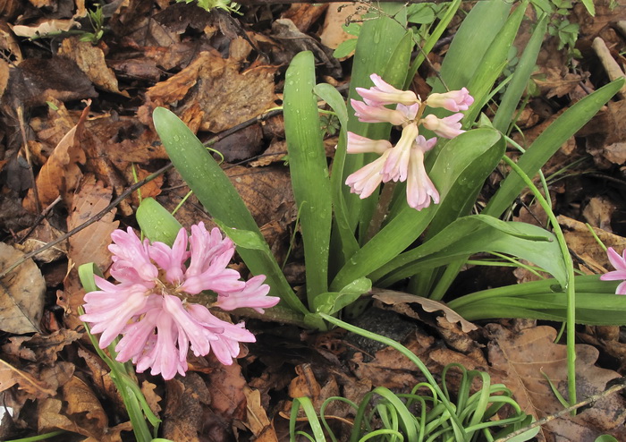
1. For this image, is the dry brown leaf at pixel (215, 92) less than 70cm away from the camera? Reply YES or NO.
YES
2. Can you see whether the thin twig at pixel (29, 157) or the green stem at pixel (569, 277) is farther from the camera? Reply in plain English.
The thin twig is further away.
3. Determine whether the spot at (249, 54) or the spot at (317, 342) is closer to the camera. Reply in plain English.
The spot at (317, 342) is in front.
